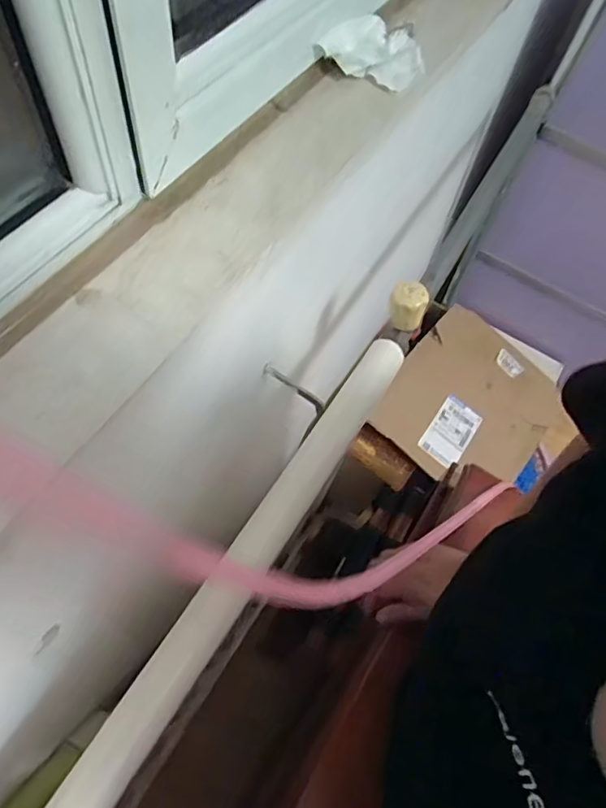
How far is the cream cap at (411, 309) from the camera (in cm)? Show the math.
Edge pixels: (408, 281), (408, 332)
True span ≈ 5.4 cm
Apparent span = 332 - 281 = 51 px
Focal length ≈ 540 px
Depth = focal length * true span / apparent span = 540 * 5.4 / 51 = 57.2 cm
